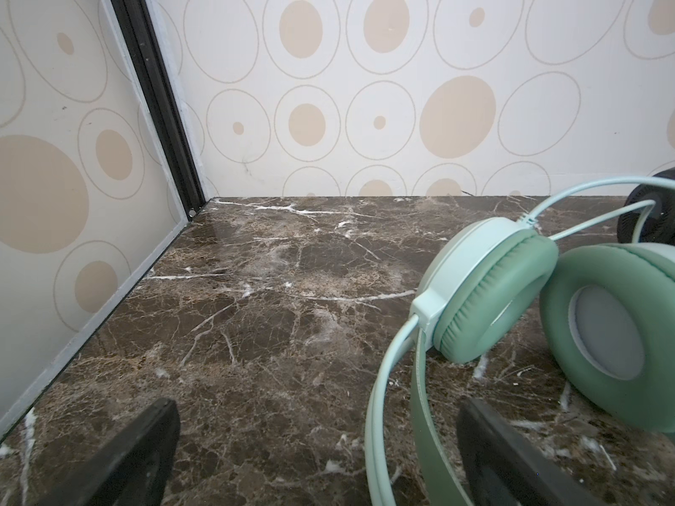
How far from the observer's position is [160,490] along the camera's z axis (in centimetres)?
7.9

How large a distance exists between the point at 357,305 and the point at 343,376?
0.07m

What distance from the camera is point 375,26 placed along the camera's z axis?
14.71 inches

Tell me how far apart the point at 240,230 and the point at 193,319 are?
0.495 feet

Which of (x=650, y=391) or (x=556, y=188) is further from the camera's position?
(x=556, y=188)

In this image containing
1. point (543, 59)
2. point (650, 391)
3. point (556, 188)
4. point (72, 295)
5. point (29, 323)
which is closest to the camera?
point (650, 391)

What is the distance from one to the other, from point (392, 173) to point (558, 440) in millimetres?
373

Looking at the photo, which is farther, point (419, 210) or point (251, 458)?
point (419, 210)

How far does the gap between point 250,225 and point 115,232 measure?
0.17 m

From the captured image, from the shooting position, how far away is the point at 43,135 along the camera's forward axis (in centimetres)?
26.0

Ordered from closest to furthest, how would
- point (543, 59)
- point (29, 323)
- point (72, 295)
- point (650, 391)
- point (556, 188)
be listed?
point (650, 391), point (29, 323), point (72, 295), point (543, 59), point (556, 188)

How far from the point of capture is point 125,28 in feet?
1.14

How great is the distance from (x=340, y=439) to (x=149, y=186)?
419mm

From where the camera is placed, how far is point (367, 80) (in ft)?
1.33

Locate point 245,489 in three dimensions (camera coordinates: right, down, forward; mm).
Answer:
(-55, 130, 163)

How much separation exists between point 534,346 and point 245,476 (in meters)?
0.23

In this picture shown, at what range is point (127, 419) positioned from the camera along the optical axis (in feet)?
0.63

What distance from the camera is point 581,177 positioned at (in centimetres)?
47.0

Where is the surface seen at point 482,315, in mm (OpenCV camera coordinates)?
(86, 35, 176)

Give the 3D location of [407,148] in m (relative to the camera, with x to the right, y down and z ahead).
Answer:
(0.108, -0.154, 0.454)

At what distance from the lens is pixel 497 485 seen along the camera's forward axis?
0.08 m

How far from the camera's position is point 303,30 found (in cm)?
37.6

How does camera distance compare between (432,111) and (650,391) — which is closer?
(650,391)
